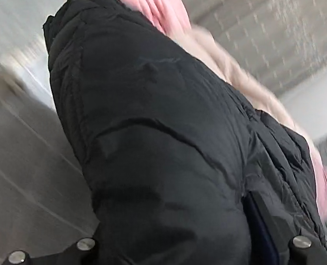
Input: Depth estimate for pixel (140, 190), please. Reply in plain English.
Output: Pixel (140, 190) appears at a camera distance of 8.5 centimeters.
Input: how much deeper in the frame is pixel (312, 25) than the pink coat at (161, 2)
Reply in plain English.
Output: The additional distance from the camera to pixel (312, 25), beyond the pink coat at (161, 2), is 122.8 centimeters.
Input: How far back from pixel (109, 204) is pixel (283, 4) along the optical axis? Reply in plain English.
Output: Relative to the camera, pixel (283, 4) is deeper than pixel (109, 204) by 191.9 centimeters.
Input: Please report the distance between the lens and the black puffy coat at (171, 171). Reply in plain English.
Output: The image puts the black puffy coat at (171, 171) at a depth of 8.9 centimeters.
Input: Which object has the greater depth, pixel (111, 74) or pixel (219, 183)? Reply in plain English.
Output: Looking at pixel (111, 74) and pixel (219, 183), the one further back is pixel (111, 74).
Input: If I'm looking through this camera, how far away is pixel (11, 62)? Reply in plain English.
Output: From the viewpoint of this photo, pixel (11, 62) is 27.0 centimeters away.
